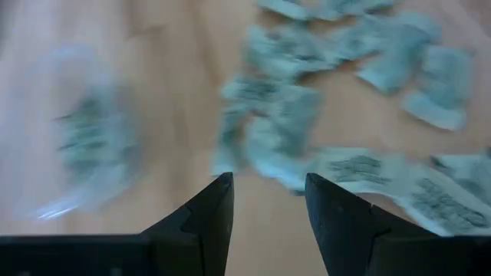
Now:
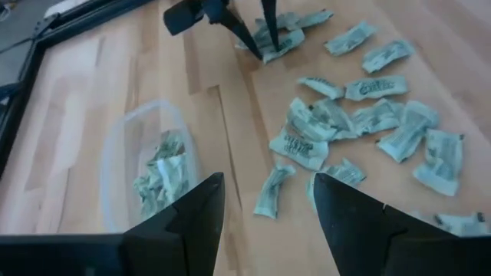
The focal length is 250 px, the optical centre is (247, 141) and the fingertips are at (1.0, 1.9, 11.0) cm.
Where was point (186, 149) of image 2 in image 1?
[109, 112]
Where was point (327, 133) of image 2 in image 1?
[292, 66]
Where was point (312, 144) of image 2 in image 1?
[275, 85]
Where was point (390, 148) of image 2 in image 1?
[375, 76]
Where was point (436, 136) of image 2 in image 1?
[437, 55]
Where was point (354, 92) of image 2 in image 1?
[329, 10]
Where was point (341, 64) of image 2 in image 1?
out of view
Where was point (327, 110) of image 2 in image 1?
[295, 36]
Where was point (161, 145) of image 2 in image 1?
[81, 102]
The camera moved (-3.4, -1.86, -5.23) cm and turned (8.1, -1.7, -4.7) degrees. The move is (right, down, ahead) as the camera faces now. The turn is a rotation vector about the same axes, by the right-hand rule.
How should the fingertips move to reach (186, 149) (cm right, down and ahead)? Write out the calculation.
Match in image 1: (109, 112)
Lens distortion: small
Without the rotation = (109, 112) rotated by (-8.1, 1.7, 4.7) degrees = (121, 137)
Parallax in x = 121 − 186 = -65 px
Pixels from centre = 121 − 247 = -126 px
Depth = (focal length × move right − pixels from centre × move ahead) ÷ parallax = (250 × (-3.4) − (-126) × (-5.23)) ÷ (-65) = (-850 − 658.98) ÷ (-65) = -1508.98 ÷ (-65) = 23.2 cm
Right of the camera ≈ -5.8 cm
Down from the camera ≈ 0.8 cm
From the fingertips = (right, down, depth) − fingertips = (-5.8, 0.8, 23.2) − (1.0, 1.9, 11.0) = (-6.8, -1.1, 12.2) cm
Is that point where the fingertips would close? no
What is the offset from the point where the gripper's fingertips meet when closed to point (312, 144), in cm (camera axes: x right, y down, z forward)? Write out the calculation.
Match in image 1: (275, 85)
Lens distortion: small
Without the rotation = (275, 85) rotated by (-8.1, 1.7, 4.7) degrees = (285, 124)
Parallax in x = 285 − 312 = -27 px
Pixels from centre = 285 − 247 = 38 px
Depth = (focal length × move right − pixels from centre × move ahead) ÷ parallax = (250 × (-3.4) − 38 × (-5.23)) ÷ (-27) = (-850 − (-198.74)) ÷ (-27) = -651.26 ÷ (-27) = 24.1 cm
Right of the camera = (x − centre x) × depth ÷ focal length = (312 − 247) × 24.1 ÷ 250 = 6.3 cm
Down from the camera = (y − centre y) × depth ÷ focal length = (144 − 141) × 24.1 ÷ 250 = 0.3 cm
From the fingertips = (right, down, depth) − fingertips = (6.3, 0.3, 24.1) − (1.0, 1.9, 11.0) = (5.3, -1.6, 13.1) cm
Is that point where the fingertips would close? no
